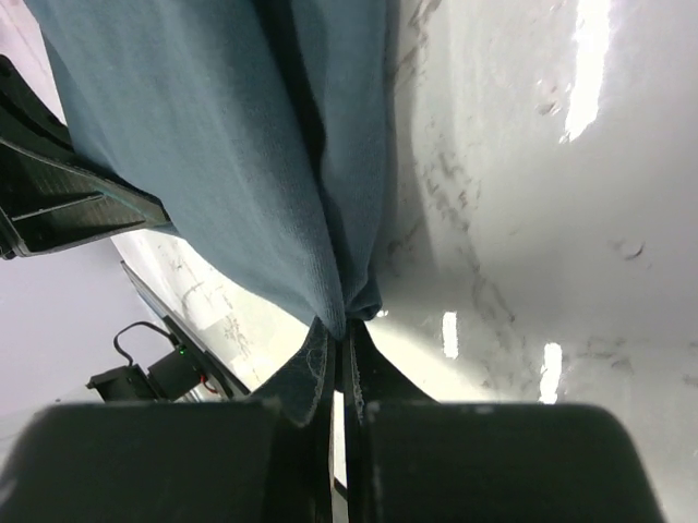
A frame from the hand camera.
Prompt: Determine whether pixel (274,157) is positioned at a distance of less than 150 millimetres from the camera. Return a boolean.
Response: True

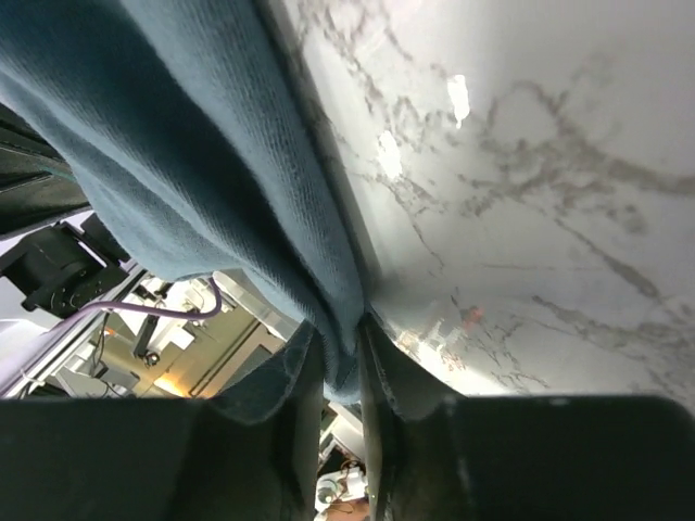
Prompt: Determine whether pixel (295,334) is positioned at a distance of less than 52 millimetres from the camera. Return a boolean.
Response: False

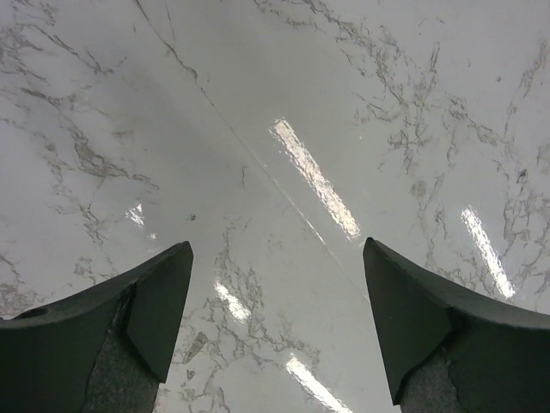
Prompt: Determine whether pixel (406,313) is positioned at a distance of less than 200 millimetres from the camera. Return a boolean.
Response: True

